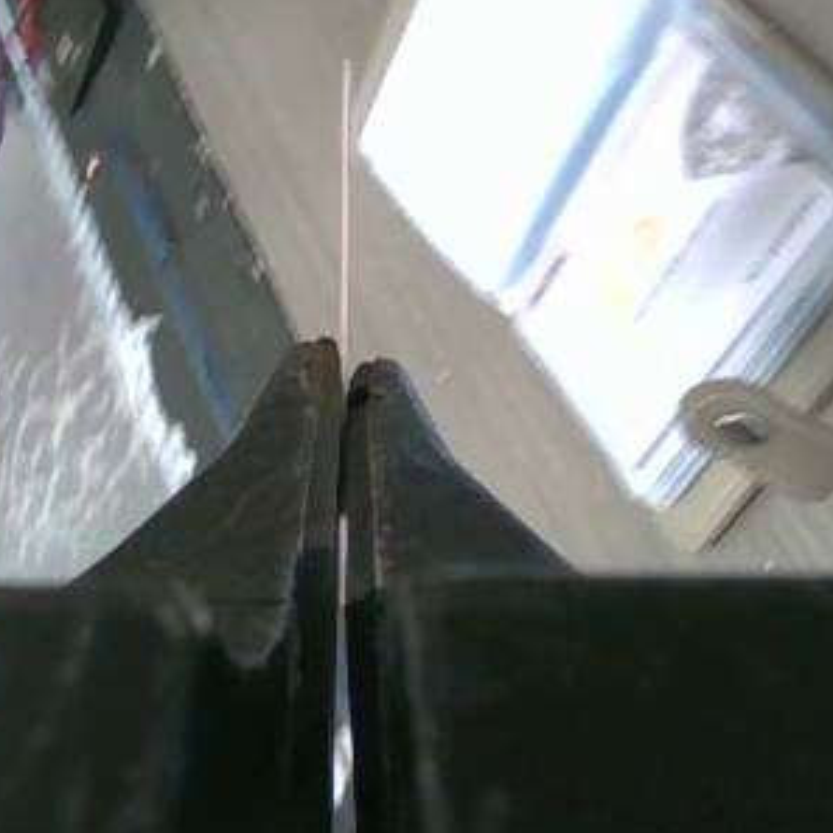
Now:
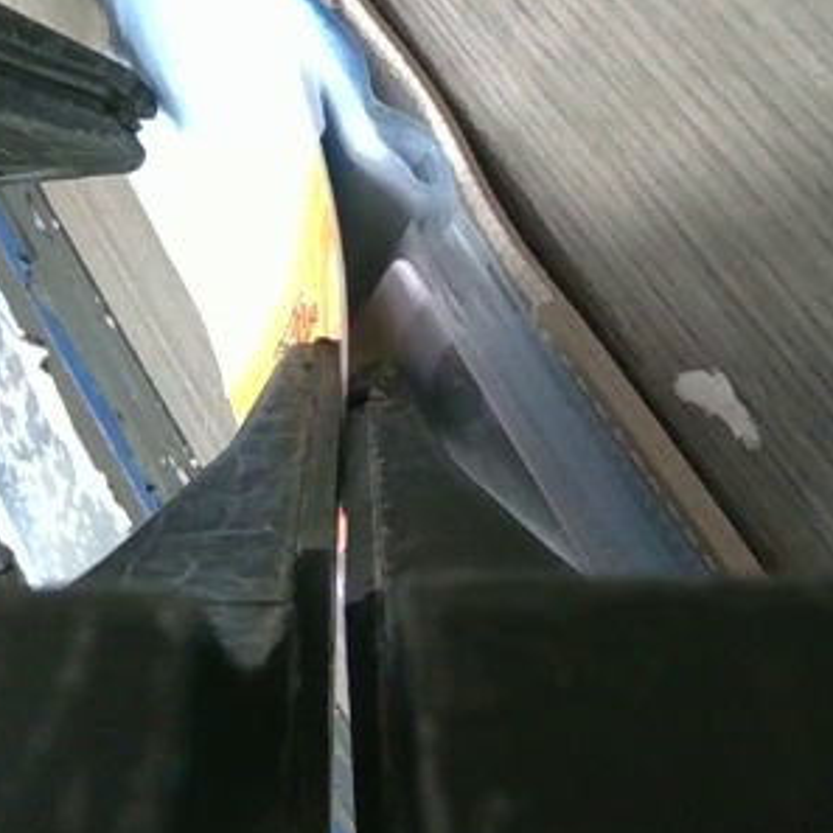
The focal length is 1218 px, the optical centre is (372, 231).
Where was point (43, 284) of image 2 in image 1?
[180, 262]
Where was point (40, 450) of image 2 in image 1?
[77, 447]
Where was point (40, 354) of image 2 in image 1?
[148, 326]
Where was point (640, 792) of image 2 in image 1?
on the gripper
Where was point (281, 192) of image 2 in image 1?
[526, 80]
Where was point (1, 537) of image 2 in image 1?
out of view
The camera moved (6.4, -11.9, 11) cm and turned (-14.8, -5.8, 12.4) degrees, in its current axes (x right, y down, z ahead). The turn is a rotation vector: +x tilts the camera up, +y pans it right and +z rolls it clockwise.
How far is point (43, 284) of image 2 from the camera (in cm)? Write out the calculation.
Same point in image 1: (180, 262)
Lens distortion: small
Without the rotation = (180, 262) rotated by (14.8, 5.8, -12.4) degrees = (278, -26)
Disparity in y = -26 - 284 = -310 px
Pixels from centre = -26 - 231 = -257 px
Depth = (focal length × move down - pixels from centre × move ahead) / disparity = (1218 × (-11.9) - (-257) × 11) / (-310) = (-14494.2 - (-2827)) / (-310) = -11667.2 / (-310) = 37.6 cm
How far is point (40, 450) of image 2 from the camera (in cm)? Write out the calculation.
Same point in image 1: (77, 447)
Lens distortion: small
Without the rotation = (77, 447) rotated by (14.8, 5.8, -12.4) degrees = (226, 174)
Disparity in y = 174 - 450 = -276 px
Pixels from centre = 174 - 231 = -57 px
Depth = (focal length × move down - pixels from centre × move ahead) / disparity = (1218 × (-11.9) - (-57) × 11) / (-276) = (-14494.2 - (-627)) / (-276) = -13867.2 / (-276) = 50.2 cm
